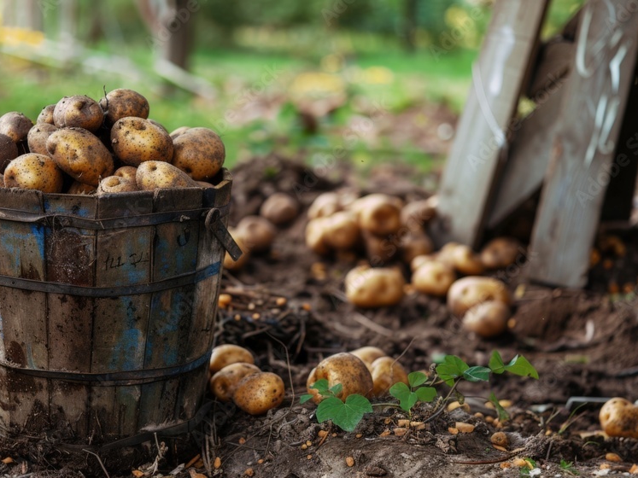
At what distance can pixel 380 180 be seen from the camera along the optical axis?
23.5 ft

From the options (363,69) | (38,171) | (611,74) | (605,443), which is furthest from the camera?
(363,69)

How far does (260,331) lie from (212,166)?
45.7 inches

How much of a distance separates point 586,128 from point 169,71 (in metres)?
7.23

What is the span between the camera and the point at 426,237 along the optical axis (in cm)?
545

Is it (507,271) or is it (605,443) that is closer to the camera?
(605,443)

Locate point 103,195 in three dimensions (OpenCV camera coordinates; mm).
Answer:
(-707, -145, 2429)

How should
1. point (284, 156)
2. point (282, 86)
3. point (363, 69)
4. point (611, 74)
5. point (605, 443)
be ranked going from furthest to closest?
point (363, 69), point (282, 86), point (284, 156), point (611, 74), point (605, 443)

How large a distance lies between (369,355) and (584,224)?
212cm

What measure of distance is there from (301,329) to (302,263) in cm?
161

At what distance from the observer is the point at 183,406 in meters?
2.97

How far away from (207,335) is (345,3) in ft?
54.8

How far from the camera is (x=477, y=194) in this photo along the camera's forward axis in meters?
5.31

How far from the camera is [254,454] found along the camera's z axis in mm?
2935

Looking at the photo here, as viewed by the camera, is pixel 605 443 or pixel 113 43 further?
pixel 113 43

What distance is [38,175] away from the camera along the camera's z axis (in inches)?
102

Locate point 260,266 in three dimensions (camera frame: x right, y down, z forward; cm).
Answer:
(-43, 20, 547)

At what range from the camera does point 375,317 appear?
15.9 ft

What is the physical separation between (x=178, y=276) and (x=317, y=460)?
0.86 meters

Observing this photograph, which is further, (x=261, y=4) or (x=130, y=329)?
(x=261, y=4)

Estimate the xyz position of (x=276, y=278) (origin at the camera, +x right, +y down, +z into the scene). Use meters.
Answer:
(-0.30, 0.28, 5.30)

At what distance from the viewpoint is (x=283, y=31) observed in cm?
2048

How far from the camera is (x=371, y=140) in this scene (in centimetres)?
919
